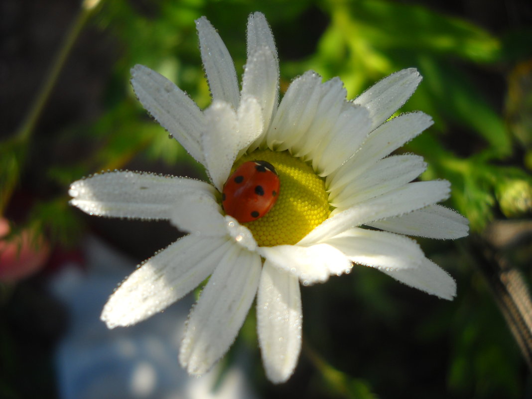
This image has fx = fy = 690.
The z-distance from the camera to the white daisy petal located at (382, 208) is 0.067 m.
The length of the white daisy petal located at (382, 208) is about 0.016 m.
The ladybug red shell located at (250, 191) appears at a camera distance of 0.069 m.
